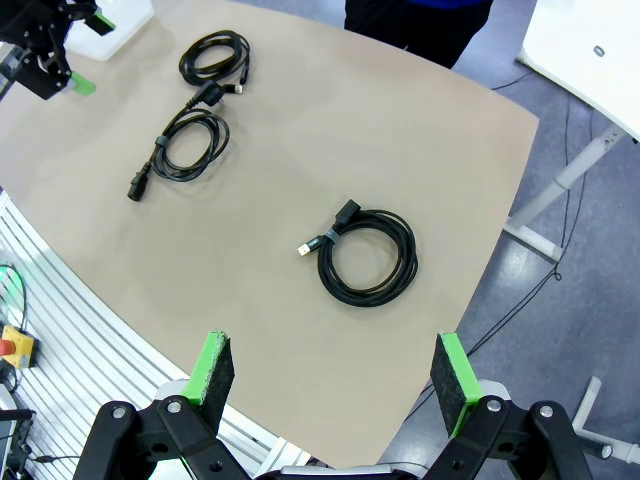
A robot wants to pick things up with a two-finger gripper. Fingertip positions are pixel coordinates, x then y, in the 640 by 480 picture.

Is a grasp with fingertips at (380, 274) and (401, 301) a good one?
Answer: Yes

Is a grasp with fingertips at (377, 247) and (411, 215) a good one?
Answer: Yes

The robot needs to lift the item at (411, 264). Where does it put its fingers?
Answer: [[387, 260], [423, 265]]

